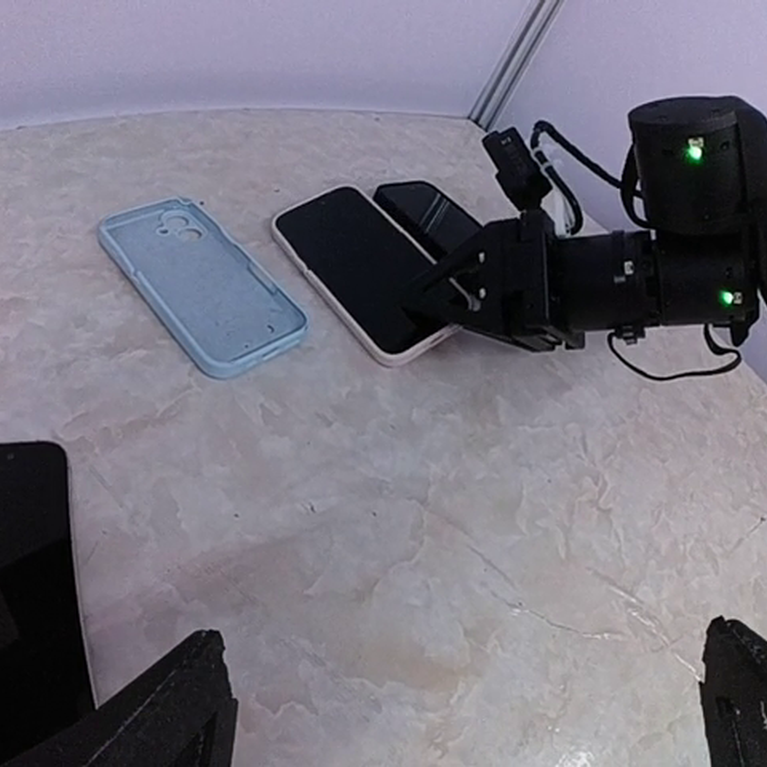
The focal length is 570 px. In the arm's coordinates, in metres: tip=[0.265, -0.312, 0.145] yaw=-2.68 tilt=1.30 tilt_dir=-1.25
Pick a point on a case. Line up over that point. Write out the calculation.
Case: at (218, 302)
Where the gripper would land: (311, 756)
Offset right in the picture: about -0.095 m
Offset up in the picture: about 0.228 m
Picture right, in the arm's axes = (cos(yaw), sin(yaw)) = (cos(-2.68), sin(-2.68)) = (-0.895, -0.445)
Picture up, in the arm's axes = (-sin(yaw), cos(yaw)) = (0.445, -0.895)
Move = offset right * picture right + offset up * picture up = -0.095 * (-0.895, -0.445) + 0.228 * (0.445, -0.895) = (0.186, -0.162) m
Target = tip + move = (0.265, -0.312) + (0.186, -0.162) = (0.451, -0.474) m
Length of the move = sqrt(0.186^2 + (-0.162)^2) = 0.247 m
Lined up to begin with (within 0.02 m)? 0.247 >= 0.02, so no
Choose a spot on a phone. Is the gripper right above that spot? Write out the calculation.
Phone: at (355, 256)
Where the gripper would land: (311, 756)
Offset right in the picture: about -0.022 m, ignoring height (the point only appears right of the landing spot because of the viewpoint)
Offset up in the picture: about 0.313 m
Picture right, in the arm's axes = (cos(yaw), sin(yaw)) = (cos(-2.68), sin(-2.68)) = (-0.895, -0.445)
Picture up, in the arm's axes = (-sin(yaw), cos(yaw)) = (0.445, -0.895)
Move = offset right * picture right + offset up * picture up = -0.022 * (-0.895, -0.445) + 0.313 * (0.445, -0.895) = (0.159, -0.270) m
Target = tip + move = (0.265, -0.312) + (0.159, -0.270) = (0.424, -0.582) m
Length of the move = sqrt(0.159^2 + (-0.270)^2) = 0.313 m
Lined up (within 0.02 m)? 0.313 >= 0.02, so no
